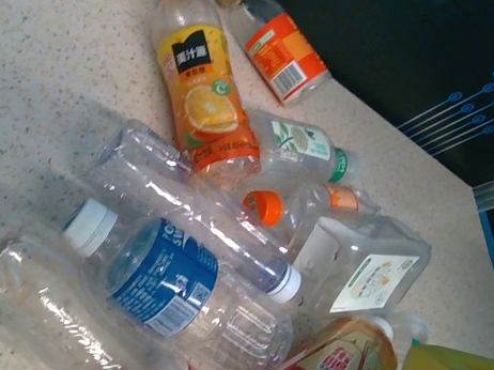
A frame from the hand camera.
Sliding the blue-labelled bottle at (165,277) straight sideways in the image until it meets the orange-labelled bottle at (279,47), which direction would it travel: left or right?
right

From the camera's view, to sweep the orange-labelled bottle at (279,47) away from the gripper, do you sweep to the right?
yes

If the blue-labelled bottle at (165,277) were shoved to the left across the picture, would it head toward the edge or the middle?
the edge

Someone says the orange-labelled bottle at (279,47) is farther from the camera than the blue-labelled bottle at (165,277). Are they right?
yes

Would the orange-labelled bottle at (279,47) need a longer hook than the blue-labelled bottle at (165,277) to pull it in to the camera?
yes

